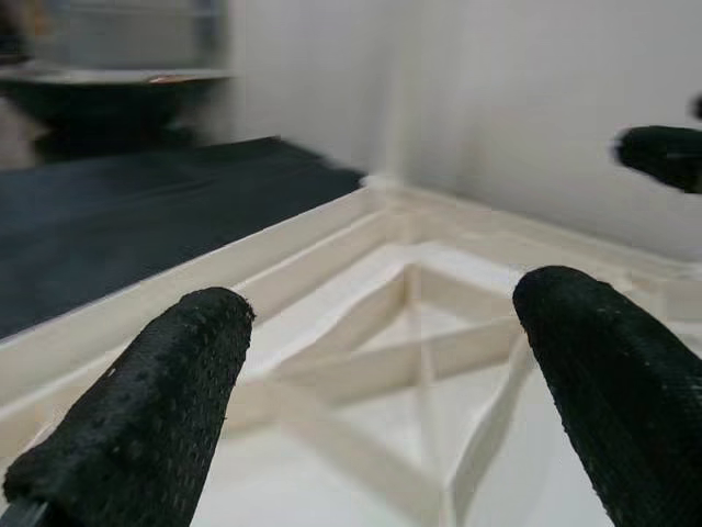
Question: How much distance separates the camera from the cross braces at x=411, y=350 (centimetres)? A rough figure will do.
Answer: 28 cm

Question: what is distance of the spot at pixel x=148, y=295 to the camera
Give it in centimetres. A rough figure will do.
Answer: 30 cm

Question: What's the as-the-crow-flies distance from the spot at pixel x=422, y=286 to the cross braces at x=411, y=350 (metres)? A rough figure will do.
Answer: 0.09 m

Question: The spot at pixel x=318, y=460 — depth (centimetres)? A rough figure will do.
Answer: 22 cm

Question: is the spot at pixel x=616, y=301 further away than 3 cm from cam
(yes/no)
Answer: yes

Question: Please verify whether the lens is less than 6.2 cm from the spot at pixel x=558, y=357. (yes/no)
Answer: no

